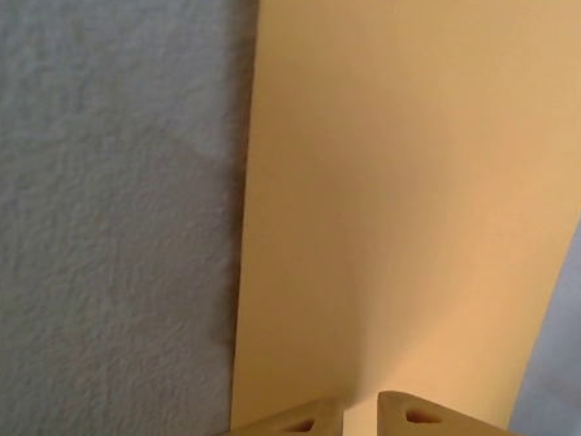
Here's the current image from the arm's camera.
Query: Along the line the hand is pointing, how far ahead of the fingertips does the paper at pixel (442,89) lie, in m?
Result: ~0.007 meters.
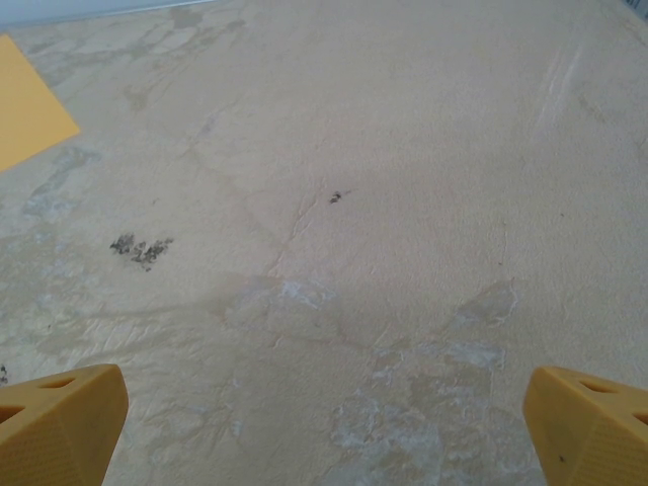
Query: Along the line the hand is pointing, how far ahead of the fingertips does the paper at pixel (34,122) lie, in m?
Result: ~0.205 meters.
